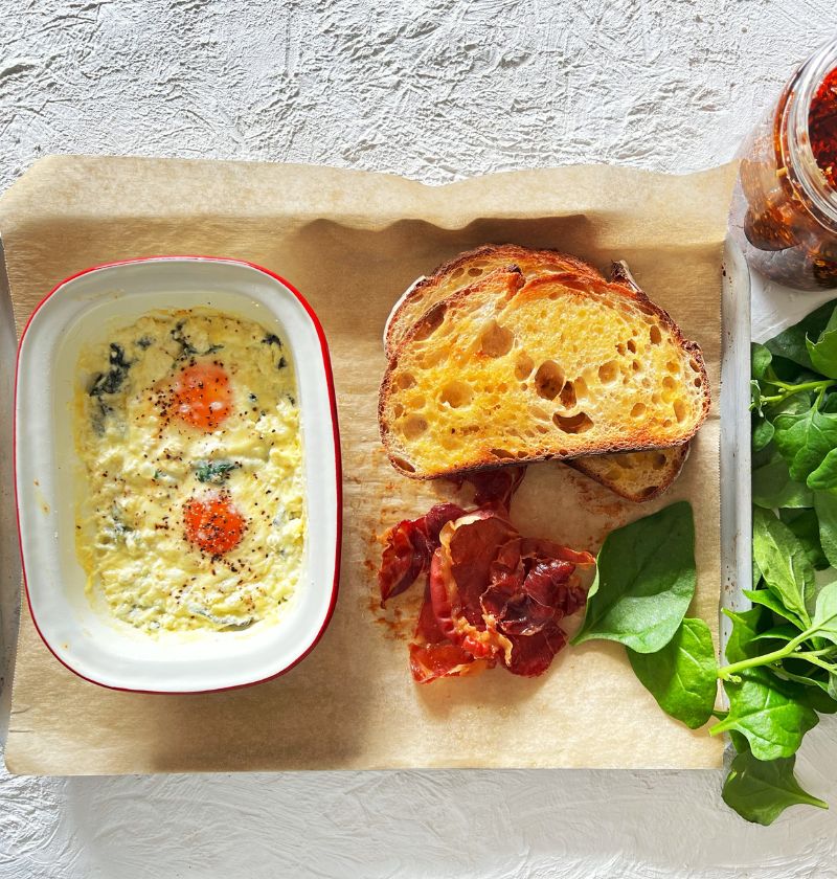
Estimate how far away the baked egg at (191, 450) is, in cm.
57.6
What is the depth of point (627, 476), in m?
0.595
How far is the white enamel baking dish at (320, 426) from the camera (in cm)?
55.8
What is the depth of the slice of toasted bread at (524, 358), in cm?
58.4
